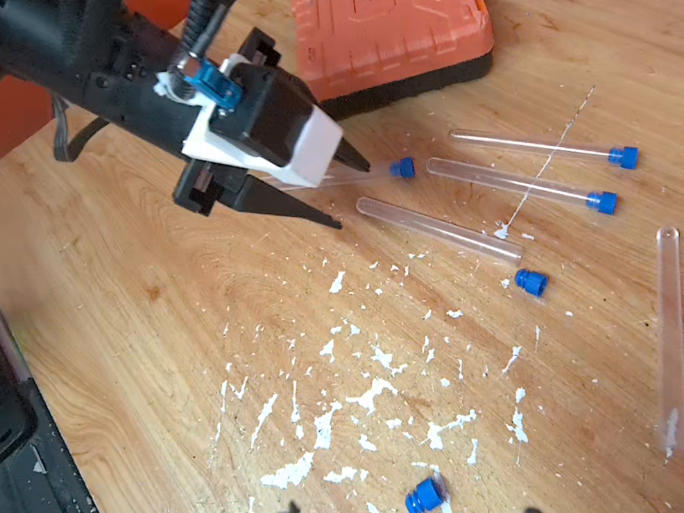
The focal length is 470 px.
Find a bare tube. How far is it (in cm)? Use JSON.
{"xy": [671, 334], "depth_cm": 31.2}
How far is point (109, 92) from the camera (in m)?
0.25
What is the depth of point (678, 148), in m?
0.39
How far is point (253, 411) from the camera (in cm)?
34.8
